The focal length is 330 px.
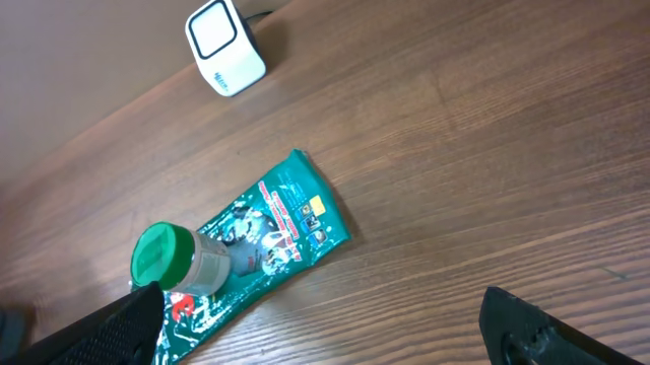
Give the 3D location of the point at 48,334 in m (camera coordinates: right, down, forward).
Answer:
(-0.410, 0.228, 0.489)

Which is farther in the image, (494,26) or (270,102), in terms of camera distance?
(270,102)

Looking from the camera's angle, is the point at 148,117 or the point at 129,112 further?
the point at 129,112

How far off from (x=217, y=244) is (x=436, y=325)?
9.34 inches

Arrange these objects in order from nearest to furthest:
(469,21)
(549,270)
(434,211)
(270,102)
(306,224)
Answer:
1. (549,270)
2. (434,211)
3. (306,224)
4. (469,21)
5. (270,102)

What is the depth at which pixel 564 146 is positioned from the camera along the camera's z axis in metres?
0.285

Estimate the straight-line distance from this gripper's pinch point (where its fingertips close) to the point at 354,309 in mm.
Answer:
231

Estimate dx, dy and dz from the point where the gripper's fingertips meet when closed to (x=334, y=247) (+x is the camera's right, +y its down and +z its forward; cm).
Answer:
(1.3, 3.1, 23.4)

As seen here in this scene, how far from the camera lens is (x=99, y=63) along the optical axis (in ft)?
1.966

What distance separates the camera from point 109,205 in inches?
21.99

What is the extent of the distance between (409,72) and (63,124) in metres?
0.725

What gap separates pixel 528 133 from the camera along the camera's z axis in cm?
30.3

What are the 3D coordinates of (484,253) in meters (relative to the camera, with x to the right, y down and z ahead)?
(0.139, 0.061, 0.278)

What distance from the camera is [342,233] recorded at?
32.6 centimetres

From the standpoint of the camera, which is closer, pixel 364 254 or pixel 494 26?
pixel 364 254

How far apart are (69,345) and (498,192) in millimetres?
311

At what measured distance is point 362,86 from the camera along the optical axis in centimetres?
41.7

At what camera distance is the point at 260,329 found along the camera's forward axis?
1.120ft

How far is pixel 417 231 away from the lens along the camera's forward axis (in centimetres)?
31.1

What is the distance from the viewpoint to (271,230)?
367 millimetres

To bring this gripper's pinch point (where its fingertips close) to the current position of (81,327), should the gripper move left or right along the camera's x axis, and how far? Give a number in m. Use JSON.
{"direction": "left", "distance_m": 0.049}

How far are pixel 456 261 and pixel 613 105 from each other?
191mm

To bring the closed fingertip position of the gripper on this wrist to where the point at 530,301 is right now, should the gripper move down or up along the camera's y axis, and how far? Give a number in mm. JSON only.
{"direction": "down", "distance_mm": 57}

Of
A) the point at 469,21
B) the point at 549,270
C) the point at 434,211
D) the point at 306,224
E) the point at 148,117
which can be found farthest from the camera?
the point at 148,117

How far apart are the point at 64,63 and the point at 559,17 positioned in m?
0.753

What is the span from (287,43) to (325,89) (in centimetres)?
13.9

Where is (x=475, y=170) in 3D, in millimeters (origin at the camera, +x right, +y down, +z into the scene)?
(146, -11, 310)
